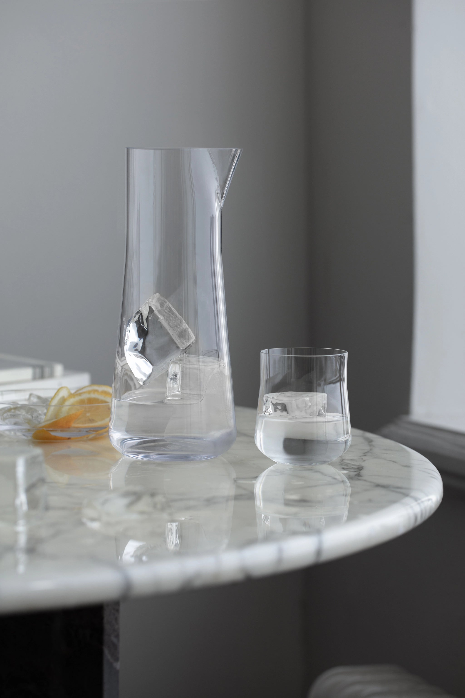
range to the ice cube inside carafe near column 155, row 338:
820 millimetres.
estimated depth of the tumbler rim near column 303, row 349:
894 millimetres.
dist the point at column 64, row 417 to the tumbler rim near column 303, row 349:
223 millimetres.
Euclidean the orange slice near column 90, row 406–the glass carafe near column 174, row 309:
152 millimetres.
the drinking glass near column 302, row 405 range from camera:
809 millimetres.
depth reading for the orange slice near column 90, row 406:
911 millimetres.
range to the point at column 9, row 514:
688 millimetres.
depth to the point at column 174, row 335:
817 millimetres.
